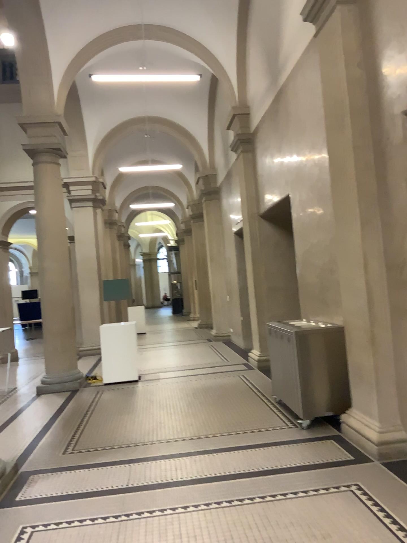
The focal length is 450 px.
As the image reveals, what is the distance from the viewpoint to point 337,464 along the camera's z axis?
3705 mm

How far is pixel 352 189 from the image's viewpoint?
4.02 meters

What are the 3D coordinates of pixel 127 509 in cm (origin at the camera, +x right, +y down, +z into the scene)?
(-54, 174, 324)

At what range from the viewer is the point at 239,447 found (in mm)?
4254

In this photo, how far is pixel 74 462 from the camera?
415cm

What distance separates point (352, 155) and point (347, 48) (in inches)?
36.5

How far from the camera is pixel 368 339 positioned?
12.9ft

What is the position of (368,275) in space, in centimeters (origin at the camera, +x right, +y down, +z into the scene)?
(144, 9, 392)

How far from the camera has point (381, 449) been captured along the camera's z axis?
147 inches

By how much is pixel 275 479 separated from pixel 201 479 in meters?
0.59

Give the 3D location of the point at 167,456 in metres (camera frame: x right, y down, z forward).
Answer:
(-0.32, 1.75, 4.17)

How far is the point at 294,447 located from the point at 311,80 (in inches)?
149

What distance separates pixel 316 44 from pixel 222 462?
407 centimetres

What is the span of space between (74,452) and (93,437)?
14.1 inches

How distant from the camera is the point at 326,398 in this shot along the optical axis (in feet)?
14.8

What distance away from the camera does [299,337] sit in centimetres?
477

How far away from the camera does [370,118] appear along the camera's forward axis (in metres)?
3.80
